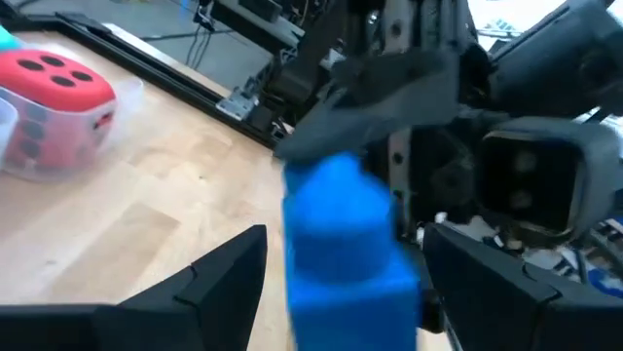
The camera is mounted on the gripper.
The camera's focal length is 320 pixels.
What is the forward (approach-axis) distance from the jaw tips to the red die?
169 millimetres
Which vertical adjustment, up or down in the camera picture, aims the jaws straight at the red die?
up
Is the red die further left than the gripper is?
yes
